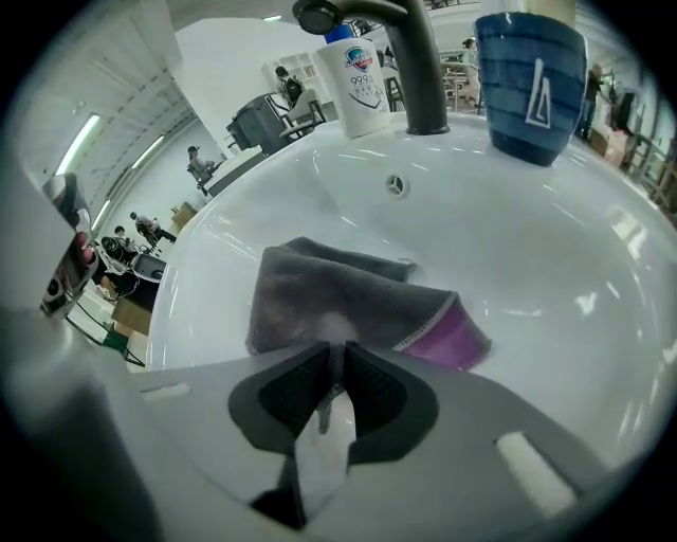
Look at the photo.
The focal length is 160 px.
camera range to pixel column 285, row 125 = 1.909 m
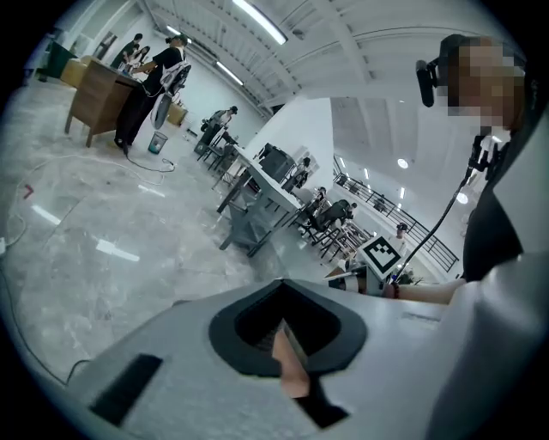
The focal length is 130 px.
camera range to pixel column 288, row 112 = 2.511 m
